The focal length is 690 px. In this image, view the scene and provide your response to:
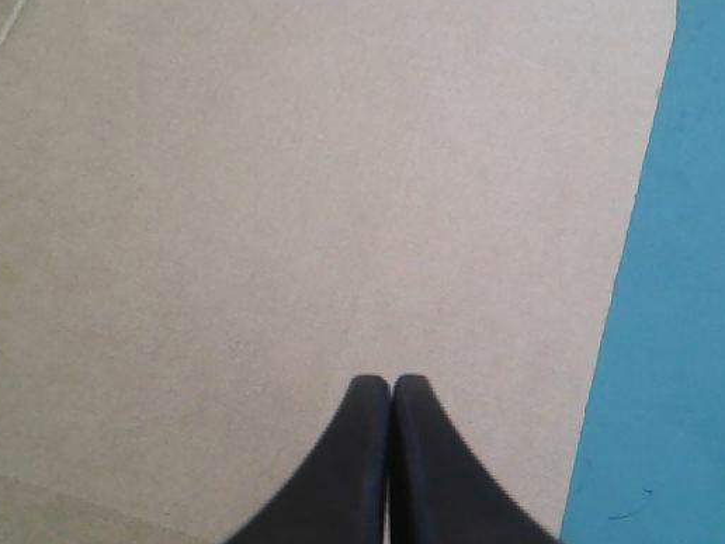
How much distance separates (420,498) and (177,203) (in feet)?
0.74

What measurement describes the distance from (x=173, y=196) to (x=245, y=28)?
83 millimetres

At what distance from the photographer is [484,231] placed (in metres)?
0.29

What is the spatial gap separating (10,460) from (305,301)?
12.0 centimetres

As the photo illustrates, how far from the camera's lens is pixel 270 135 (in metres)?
0.29

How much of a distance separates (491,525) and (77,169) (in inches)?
10.16

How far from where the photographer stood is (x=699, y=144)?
0.31m

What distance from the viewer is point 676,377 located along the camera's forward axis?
11.06 inches

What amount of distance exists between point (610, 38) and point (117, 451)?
27.3 cm

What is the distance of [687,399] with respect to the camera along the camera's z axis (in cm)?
27.9

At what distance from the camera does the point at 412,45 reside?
1.013 feet

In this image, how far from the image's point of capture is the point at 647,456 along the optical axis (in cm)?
27.3

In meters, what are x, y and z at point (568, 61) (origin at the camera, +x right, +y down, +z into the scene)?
(0.094, -0.096, 0.311)

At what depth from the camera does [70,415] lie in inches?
10.46

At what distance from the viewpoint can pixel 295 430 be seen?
26.8 centimetres

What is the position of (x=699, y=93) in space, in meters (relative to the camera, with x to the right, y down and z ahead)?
(0.154, -0.082, 0.312)

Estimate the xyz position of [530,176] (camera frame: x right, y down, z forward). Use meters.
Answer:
(0.073, -0.041, 0.297)
